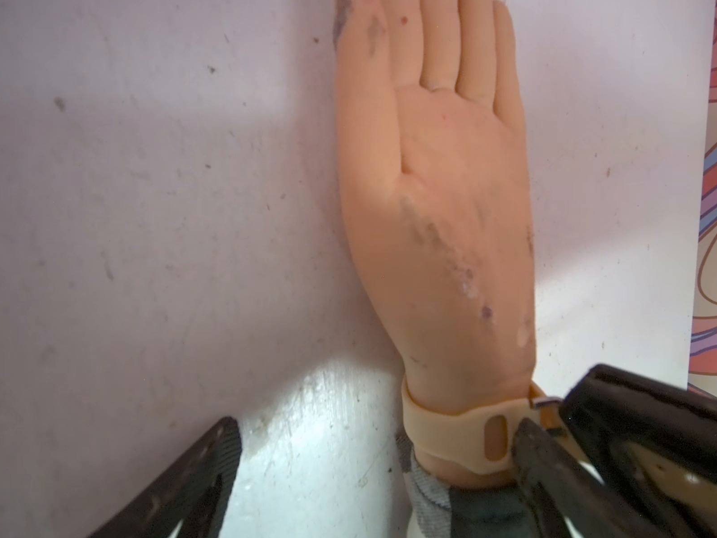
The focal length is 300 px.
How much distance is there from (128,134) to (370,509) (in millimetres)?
155

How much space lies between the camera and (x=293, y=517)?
114mm

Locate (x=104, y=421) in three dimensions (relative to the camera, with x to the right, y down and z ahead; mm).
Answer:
(-66, 37, 82)

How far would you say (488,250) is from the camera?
10.1 centimetres

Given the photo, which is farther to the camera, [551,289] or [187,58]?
[551,289]

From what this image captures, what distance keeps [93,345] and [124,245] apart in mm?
25

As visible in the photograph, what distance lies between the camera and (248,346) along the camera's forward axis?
0.099 m

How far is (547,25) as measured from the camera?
0.550ft

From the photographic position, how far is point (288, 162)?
0.318ft

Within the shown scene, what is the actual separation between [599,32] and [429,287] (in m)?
0.243

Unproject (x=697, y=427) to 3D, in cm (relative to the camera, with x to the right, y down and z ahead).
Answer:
(8.5, 3.7, 7.3)

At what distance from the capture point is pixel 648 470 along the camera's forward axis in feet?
0.272

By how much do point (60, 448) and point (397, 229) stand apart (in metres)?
0.100

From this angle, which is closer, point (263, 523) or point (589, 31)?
point (263, 523)

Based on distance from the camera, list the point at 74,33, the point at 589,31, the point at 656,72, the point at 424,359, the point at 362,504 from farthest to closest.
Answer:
the point at 656,72, the point at 589,31, the point at 362,504, the point at 424,359, the point at 74,33

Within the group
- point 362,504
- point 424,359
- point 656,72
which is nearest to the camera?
point 424,359

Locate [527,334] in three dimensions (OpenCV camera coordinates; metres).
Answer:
(0.065, 0.023, 0.113)

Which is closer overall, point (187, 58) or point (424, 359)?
point (187, 58)

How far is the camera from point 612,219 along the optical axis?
0.784 ft

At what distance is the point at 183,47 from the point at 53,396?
8.9 centimetres

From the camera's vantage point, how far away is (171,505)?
0.067 meters

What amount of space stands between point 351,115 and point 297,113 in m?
0.021

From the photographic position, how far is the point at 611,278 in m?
0.246
